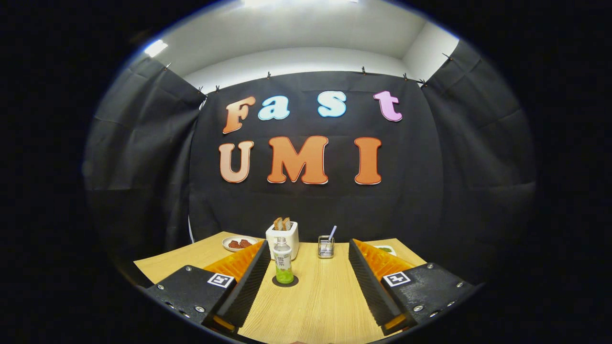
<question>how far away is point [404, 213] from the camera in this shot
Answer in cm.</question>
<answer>about 68.5 cm</answer>
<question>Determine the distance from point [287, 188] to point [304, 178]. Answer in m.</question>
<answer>about 0.102 m</answer>
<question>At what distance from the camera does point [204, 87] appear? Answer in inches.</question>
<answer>about 39.2 in</answer>
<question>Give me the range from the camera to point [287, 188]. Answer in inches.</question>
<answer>about 30.8 in</answer>
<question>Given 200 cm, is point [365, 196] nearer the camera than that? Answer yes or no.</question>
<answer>yes</answer>
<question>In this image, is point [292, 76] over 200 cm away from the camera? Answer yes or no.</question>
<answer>no</answer>
